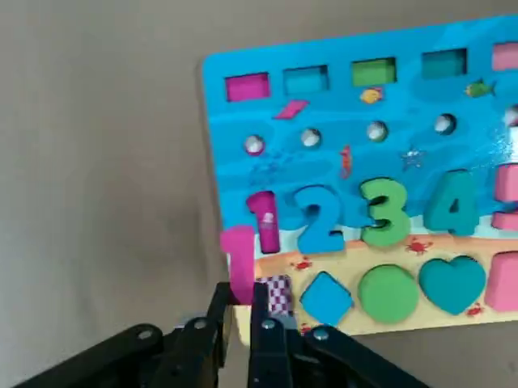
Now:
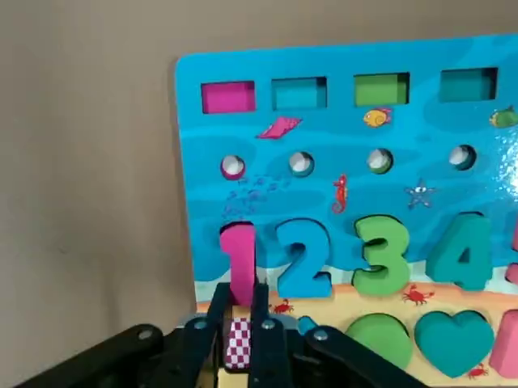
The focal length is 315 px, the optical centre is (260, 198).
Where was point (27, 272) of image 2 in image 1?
[79, 251]
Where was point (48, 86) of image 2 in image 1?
[94, 88]
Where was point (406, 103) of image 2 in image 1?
[395, 82]
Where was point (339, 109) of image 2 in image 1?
[340, 90]
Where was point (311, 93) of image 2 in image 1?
[315, 79]
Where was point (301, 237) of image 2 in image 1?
[315, 201]
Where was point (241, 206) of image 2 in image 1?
[263, 178]
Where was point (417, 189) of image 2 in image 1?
[409, 153]
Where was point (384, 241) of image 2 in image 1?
[386, 198]
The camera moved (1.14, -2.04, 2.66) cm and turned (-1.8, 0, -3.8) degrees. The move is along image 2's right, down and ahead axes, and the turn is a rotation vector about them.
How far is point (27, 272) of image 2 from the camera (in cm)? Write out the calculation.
Same point in image 1: (79, 251)
Lens distortion: small
Corrected for the turn = (79, 251) rotated by (1.8, 0, 3.8) degrees = (77, 229)
Parallax in x = 77 - 27 = 50 px
Pixels from centre = 77 - 260 = -183 px
Depth = (focal length * move right - pixels from centre * move ahead) / parallax = (315 * 1.14 - (-183) * 2.66) / 50 = (359.1 - (-486.78)) / 50 = 845.88 / 50 = 16.9 cm
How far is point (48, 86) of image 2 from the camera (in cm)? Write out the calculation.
Same point in image 1: (94, 88)
Lens distortion: small
Corrected for the turn = (94, 88) rotated by (1.8, 0, 3.8) degrees = (100, 66)
Parallax in x = 100 - 48 = 52 px
Pixels from centre = 100 - 260 = -160 px
Depth = (focal length * move right - pixels from centre * move ahead) / parallax = (315 * 1.14 - (-160) * 2.66) / 52 = (359.1 - (-425.6)) / 52 = 784.7 / 52 = 15.1 cm
